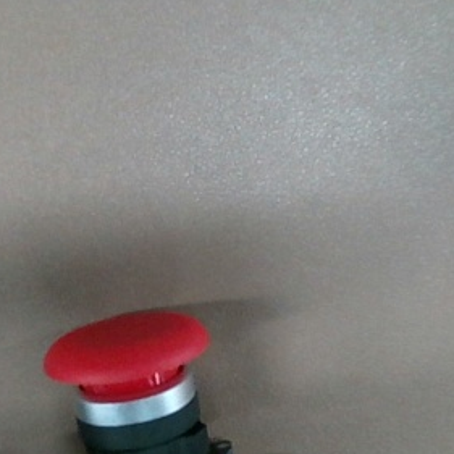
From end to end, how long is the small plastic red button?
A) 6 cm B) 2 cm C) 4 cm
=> C
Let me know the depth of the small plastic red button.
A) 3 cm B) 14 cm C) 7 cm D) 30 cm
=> B
